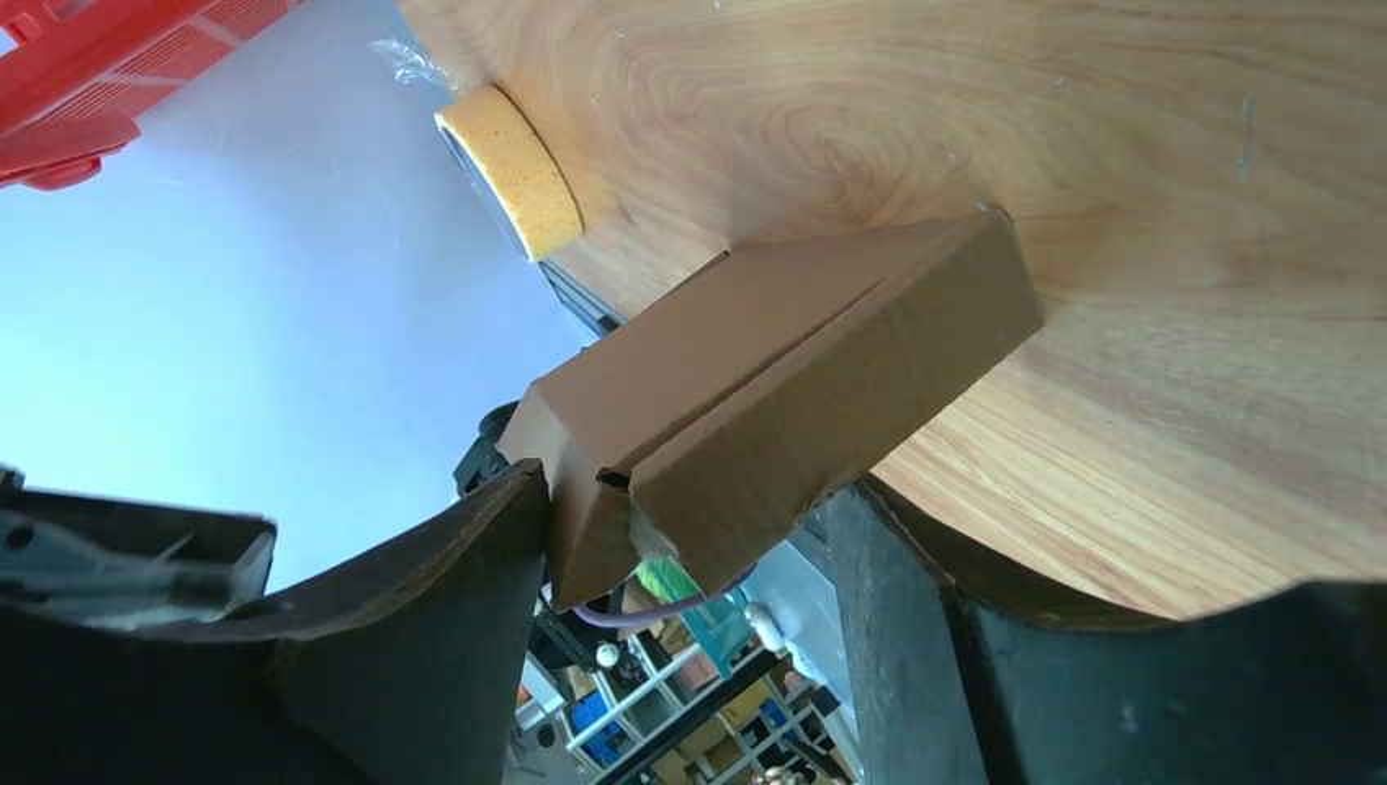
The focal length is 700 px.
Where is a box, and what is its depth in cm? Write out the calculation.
Position in the image: (758, 388)
Opposite edges: (551, 537), (1011, 227)
Span in the image = √((1011 − 551)² + (537 − 227)²) = 555 px
Physical span ≈ 10.0 cm
Depth = focal length × physical span / span in the image = 700 × 10.0 / 555 = 12.6 cm
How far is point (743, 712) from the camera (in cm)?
330.7
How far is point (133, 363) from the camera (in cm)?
61.8
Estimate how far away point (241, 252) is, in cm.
62.1
